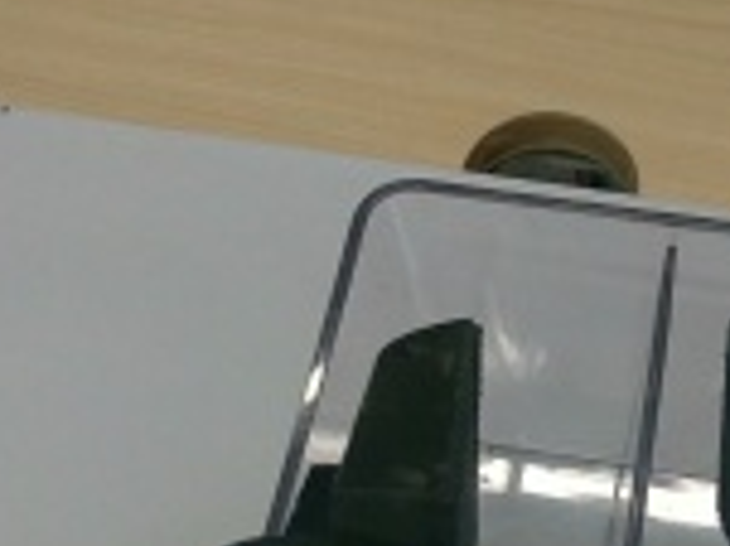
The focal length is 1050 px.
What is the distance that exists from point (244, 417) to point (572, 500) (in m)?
0.077

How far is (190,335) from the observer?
0.846 ft

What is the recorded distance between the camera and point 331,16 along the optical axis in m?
0.331

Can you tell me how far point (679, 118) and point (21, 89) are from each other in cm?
19.5

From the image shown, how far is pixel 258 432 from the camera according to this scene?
9.55 inches

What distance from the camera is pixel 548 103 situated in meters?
0.303

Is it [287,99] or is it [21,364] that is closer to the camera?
[21,364]

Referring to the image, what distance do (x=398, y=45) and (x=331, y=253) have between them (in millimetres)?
88

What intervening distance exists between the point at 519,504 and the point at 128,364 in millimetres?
99

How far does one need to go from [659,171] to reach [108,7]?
17.8cm

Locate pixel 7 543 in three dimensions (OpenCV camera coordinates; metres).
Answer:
(-0.078, 0.060, 0.239)

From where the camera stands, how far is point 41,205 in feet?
0.934

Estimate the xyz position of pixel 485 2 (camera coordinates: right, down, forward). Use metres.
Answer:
(0.038, -0.082, 0.325)

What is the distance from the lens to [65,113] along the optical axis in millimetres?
327

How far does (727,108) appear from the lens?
293 mm

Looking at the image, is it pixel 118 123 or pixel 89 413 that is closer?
pixel 89 413

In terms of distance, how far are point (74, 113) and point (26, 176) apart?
0.139ft

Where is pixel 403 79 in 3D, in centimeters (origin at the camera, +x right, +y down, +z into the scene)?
(1.2, -5.7, 31.5)

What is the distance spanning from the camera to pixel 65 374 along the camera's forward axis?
0.258 meters

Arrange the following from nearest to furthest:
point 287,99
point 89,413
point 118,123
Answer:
point 89,413 < point 118,123 < point 287,99

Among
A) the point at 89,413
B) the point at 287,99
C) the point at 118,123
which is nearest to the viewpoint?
the point at 89,413

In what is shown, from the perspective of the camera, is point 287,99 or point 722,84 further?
point 287,99

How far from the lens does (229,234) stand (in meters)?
0.271
